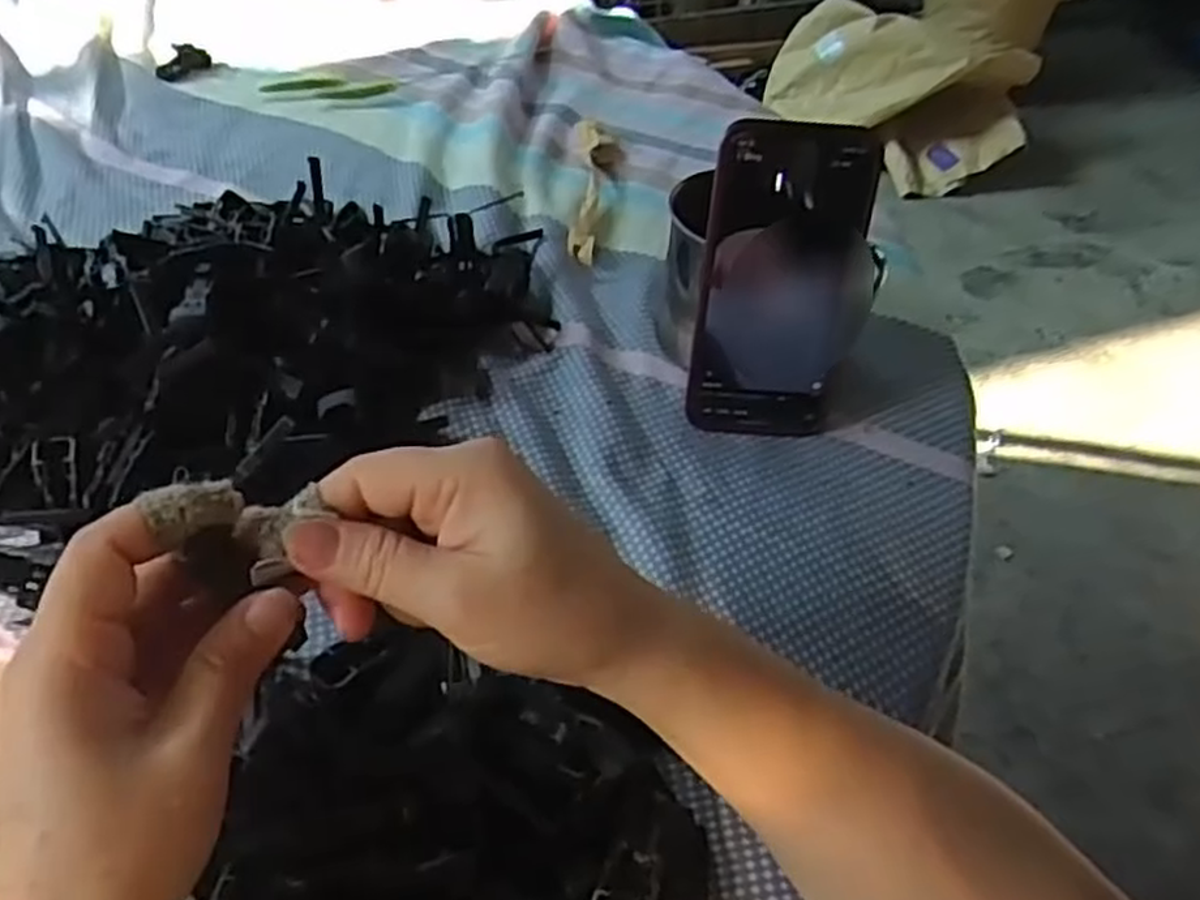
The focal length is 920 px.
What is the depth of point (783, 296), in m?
0.462
